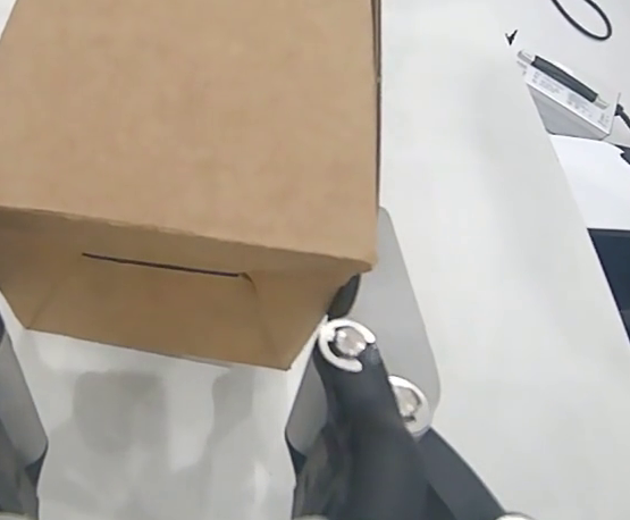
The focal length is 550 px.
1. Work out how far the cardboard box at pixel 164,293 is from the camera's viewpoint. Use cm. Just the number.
12.1
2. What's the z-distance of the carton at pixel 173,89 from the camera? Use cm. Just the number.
10.7
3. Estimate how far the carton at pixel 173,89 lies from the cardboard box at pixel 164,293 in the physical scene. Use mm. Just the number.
45
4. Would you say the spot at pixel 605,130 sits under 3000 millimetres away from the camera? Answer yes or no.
Yes
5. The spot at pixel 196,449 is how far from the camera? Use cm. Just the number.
16.3
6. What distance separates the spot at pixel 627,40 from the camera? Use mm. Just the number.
1490
